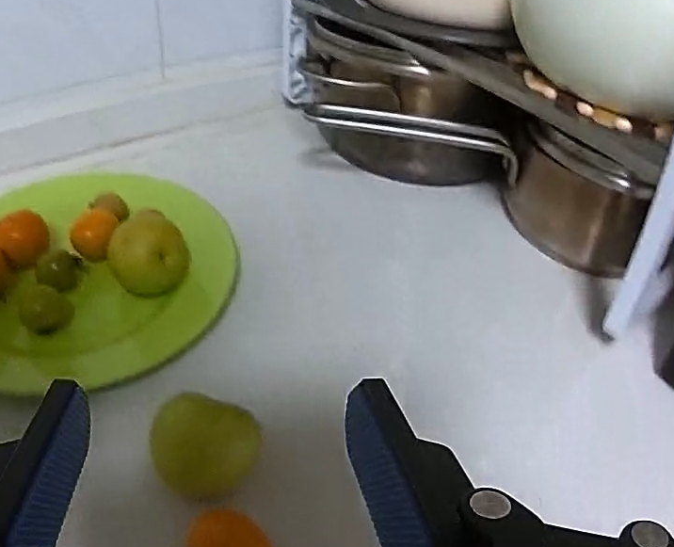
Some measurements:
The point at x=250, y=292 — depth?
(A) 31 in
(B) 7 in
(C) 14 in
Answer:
C
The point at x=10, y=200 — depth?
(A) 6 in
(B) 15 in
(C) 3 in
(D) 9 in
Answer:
B
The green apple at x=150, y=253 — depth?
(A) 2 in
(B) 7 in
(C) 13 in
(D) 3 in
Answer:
C
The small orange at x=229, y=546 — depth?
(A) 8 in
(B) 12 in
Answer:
A
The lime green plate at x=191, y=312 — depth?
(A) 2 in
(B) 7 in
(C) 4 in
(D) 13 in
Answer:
D
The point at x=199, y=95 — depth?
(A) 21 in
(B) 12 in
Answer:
A
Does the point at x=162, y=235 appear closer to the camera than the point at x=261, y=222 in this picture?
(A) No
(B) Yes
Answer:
B
